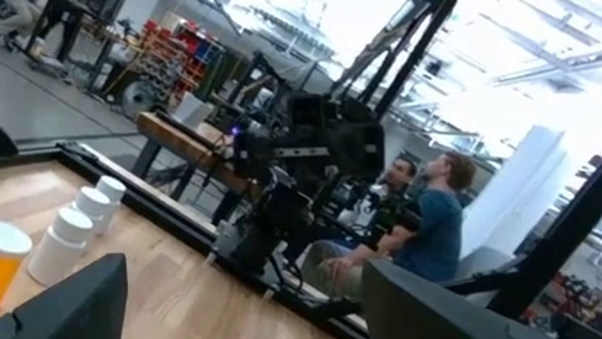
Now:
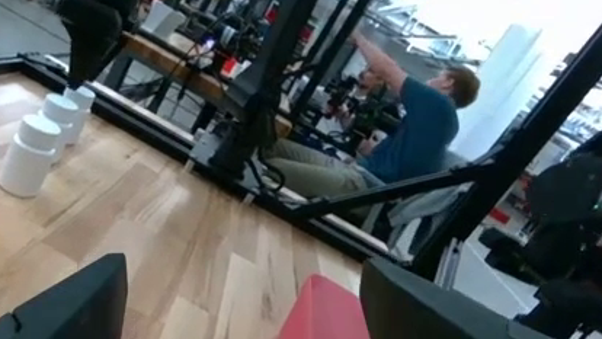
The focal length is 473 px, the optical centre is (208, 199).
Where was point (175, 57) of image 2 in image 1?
[202, 147]
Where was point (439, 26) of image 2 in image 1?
[461, 124]
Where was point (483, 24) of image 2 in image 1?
[506, 123]
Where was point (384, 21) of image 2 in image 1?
[406, 116]
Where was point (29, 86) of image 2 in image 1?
[64, 174]
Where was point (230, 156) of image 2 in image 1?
[251, 251]
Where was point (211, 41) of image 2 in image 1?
[237, 130]
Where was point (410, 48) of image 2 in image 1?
[432, 143]
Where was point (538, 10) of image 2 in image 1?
[561, 114]
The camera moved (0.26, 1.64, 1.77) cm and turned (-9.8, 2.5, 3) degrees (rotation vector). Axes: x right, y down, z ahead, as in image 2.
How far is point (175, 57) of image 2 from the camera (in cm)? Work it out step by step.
Match in image 1: (202, 147)
Lens distortion: small
With the camera's turn undone = (202, 147) rotated by (9.8, -2.5, -3) degrees = (176, 64)
Parallax in y = 64 - 57 = 7 px, too small to triangulate
Depth by eye ≈ 183.1 cm
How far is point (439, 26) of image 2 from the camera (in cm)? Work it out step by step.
Match in image 1: (461, 124)
Lens distortion: small
With the camera's turn undone = (461, 124) rotated by (9.8, -2.5, -3) degrees = (439, 27)
Parallax in y = 27 - 26 = 1 px, too small to triangulate
Depth by eye ≈ 455.7 cm
